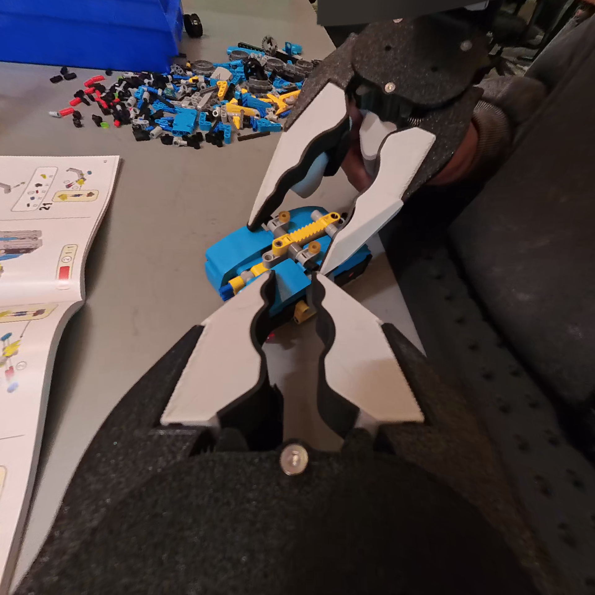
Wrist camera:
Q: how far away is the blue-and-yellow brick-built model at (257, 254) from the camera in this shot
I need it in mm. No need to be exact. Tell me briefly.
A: Approximately 167 millimeters.
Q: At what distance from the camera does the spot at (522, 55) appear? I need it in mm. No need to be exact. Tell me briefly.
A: Its depth is about 2507 millimeters.
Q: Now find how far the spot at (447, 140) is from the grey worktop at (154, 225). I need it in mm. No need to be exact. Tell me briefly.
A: I get 239 millimeters.
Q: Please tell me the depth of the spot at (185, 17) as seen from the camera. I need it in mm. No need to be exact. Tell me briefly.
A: 460 millimeters, roughly.
